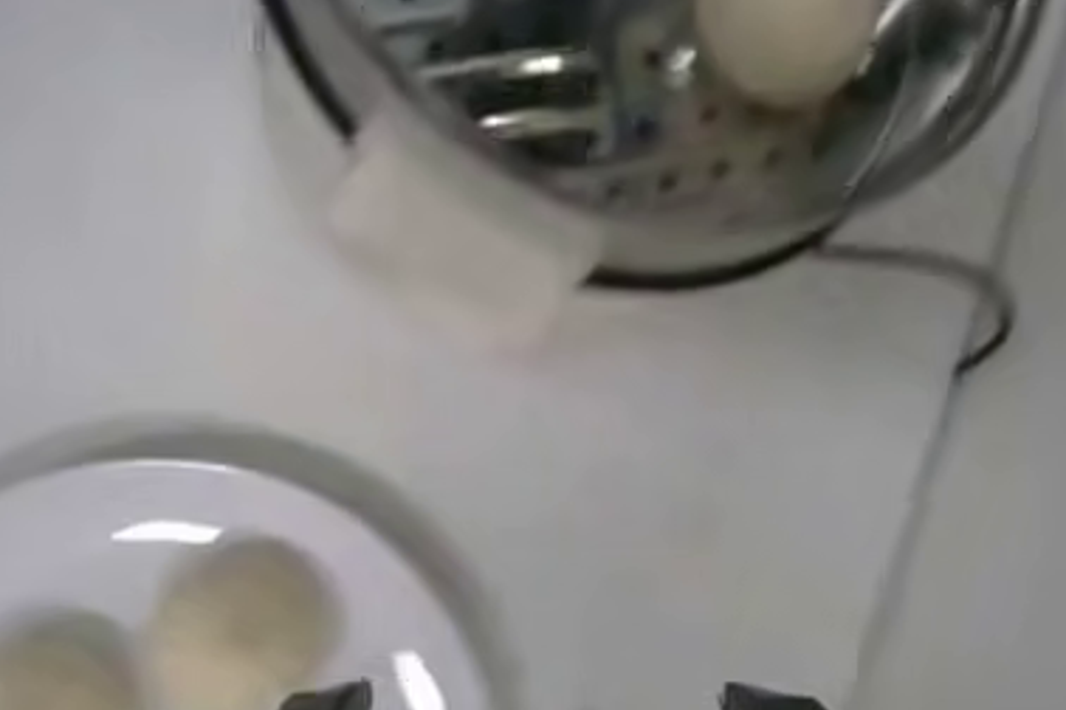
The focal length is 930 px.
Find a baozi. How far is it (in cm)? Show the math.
Pixel: (243, 624)
Opposite edges: (166, 703), (309, 559)
Apparent size = √((309 - 166)² + (703 - 559)²) = 203 px
True size ≈ 9.1 cm
Depth = focal length × true size / apparent size = 930 × 9.1 / 203 = 41.7 cm
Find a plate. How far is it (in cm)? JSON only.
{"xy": [427, 624], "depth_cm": 43.8}
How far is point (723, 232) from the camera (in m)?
0.35
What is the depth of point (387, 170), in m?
0.38
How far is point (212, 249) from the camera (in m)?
0.45
